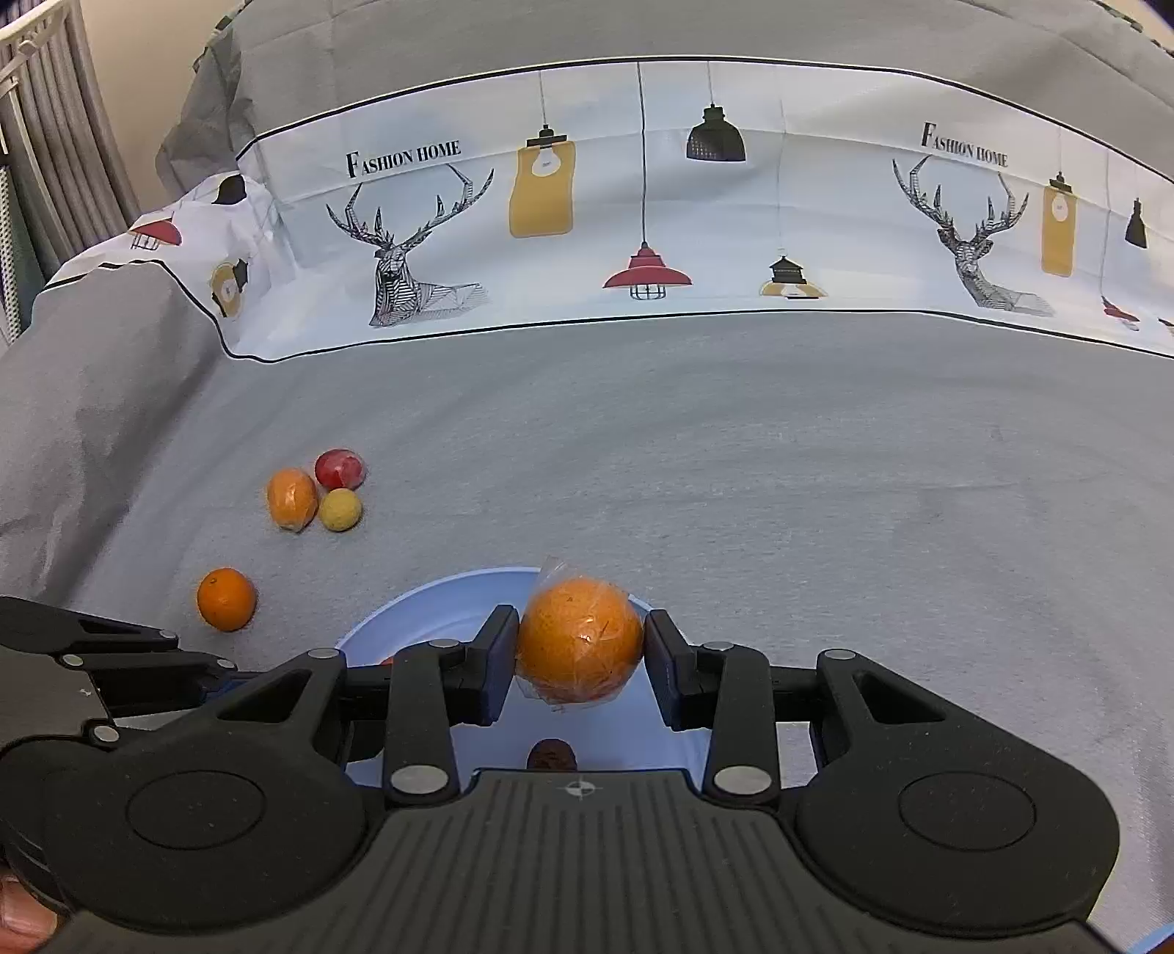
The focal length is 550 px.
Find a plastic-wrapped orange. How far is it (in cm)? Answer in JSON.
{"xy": [580, 641], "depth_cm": 12.7}
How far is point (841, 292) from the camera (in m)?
0.450
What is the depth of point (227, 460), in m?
0.383
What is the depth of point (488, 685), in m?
0.096
